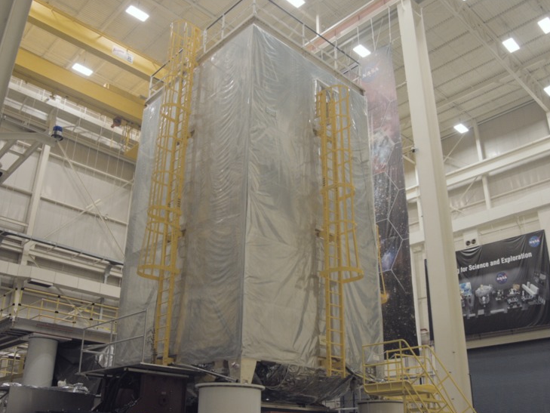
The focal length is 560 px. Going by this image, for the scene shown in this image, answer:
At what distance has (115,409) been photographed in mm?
12775

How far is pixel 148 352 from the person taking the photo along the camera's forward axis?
1305 cm

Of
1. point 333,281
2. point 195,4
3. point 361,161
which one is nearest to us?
point 333,281

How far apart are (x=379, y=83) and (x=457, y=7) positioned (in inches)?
315

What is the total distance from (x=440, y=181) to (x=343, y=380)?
24.7ft

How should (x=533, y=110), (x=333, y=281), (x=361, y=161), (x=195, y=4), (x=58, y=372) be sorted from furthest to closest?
(x=533, y=110) > (x=195, y=4) > (x=58, y=372) > (x=361, y=161) > (x=333, y=281)

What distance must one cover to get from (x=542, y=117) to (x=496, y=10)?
7.77m

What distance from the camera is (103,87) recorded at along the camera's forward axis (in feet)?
95.5

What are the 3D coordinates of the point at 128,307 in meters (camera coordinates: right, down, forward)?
(-3.86, 2.67, 14.68)

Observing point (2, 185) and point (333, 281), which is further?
point (2, 185)

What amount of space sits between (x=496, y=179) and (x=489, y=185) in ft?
1.60

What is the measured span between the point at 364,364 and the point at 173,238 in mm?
5536

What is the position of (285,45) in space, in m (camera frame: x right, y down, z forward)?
(0.28, -4.30, 15.04)

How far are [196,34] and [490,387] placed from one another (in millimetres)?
21937

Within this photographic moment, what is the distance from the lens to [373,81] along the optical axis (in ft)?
66.8

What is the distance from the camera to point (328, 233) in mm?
13535

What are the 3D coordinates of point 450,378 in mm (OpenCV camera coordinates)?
(4669, 4592, 14996)

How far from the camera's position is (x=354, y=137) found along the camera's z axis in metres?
16.0

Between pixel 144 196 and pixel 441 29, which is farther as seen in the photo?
pixel 441 29

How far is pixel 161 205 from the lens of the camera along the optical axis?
13.5 metres

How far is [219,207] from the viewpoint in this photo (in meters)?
12.9

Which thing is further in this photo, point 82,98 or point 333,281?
point 82,98

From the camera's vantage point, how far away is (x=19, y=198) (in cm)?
2902
